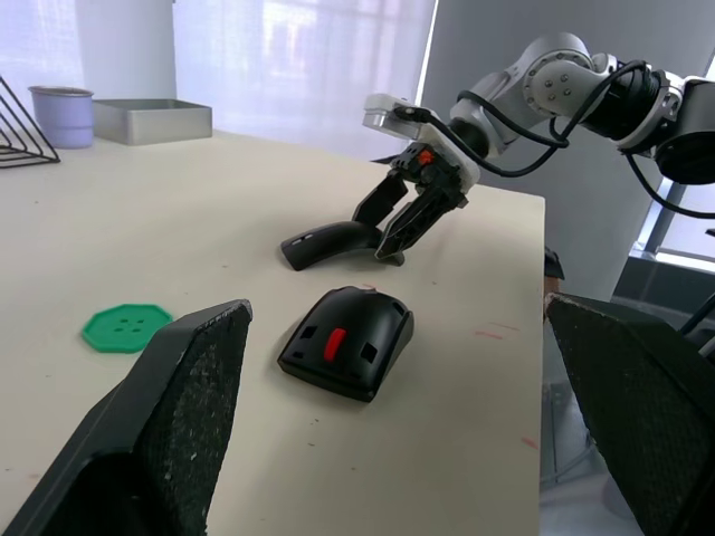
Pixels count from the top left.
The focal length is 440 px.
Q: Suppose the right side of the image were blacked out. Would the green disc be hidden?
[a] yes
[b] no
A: b
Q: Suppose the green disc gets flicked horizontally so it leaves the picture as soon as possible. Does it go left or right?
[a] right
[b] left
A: b
